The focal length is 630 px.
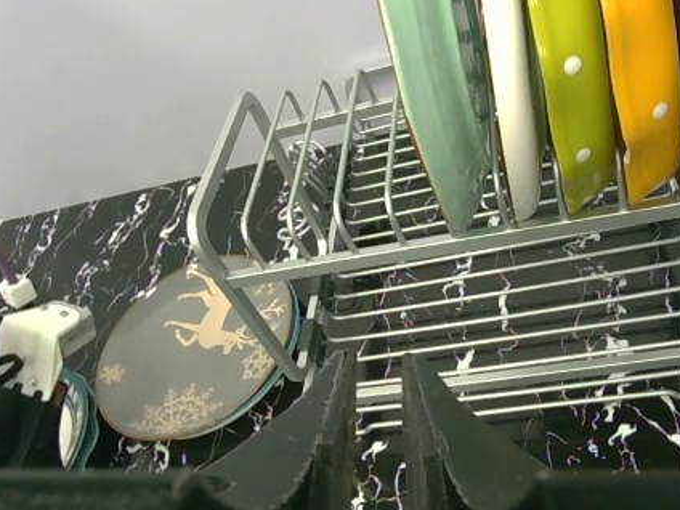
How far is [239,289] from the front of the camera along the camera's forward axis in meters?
0.401

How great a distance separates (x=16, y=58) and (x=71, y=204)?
24.3 centimetres

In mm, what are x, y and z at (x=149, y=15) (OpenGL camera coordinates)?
(-203, 257, -702)

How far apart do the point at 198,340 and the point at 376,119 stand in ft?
1.083

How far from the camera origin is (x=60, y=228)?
0.918m

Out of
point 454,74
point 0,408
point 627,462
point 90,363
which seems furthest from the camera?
point 90,363

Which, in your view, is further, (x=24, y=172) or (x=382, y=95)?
(x=24, y=172)

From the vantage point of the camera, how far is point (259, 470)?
0.263 feet

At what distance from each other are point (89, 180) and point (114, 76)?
197 millimetres

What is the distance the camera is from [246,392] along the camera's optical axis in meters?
0.558

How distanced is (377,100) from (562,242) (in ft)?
0.915

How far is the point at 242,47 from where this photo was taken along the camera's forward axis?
0.717m

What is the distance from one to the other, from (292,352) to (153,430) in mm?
144

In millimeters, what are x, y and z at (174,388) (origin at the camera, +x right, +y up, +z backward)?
(-157, -128, -603)

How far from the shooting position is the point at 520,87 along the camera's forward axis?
9.51 inches

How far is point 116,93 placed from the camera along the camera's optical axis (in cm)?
78.8

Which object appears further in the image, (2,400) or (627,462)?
(2,400)

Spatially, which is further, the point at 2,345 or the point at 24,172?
the point at 24,172

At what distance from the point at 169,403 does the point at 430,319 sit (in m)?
0.256

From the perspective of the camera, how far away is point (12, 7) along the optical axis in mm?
716

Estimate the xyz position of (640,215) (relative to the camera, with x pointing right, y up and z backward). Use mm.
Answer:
(150, 20, -303)

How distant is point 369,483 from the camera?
0.484m

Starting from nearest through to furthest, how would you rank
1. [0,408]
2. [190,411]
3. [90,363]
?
[0,408] < [190,411] < [90,363]
